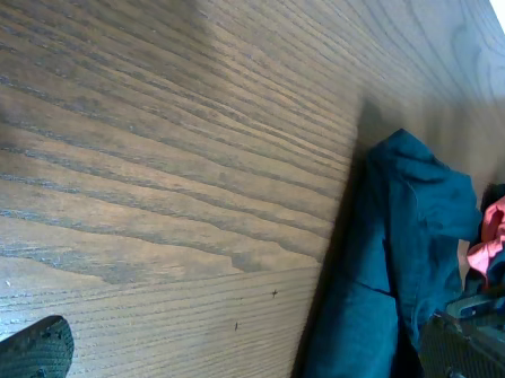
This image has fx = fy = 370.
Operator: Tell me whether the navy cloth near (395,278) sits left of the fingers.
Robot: No.
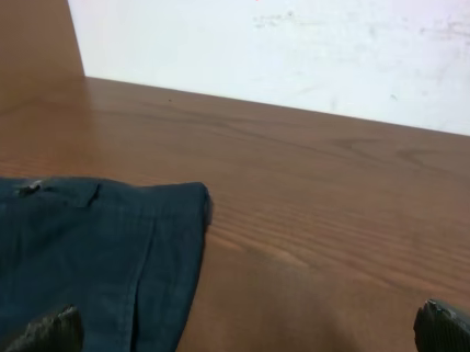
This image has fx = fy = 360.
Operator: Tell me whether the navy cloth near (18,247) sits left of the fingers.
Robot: Yes.
